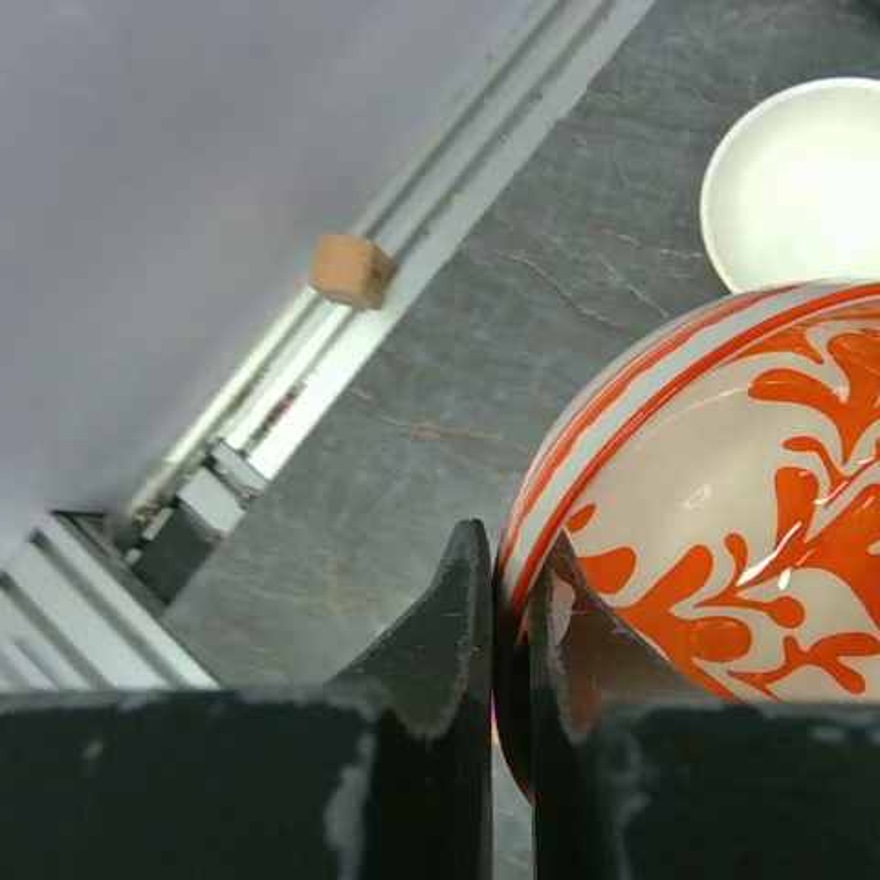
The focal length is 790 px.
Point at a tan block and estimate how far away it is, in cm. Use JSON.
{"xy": [354, 266], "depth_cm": 41.0}
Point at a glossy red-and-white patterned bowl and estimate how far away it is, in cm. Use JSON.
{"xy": [813, 475], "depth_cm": 17.2}
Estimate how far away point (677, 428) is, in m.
0.163
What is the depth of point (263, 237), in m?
0.407
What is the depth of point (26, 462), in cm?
38.5
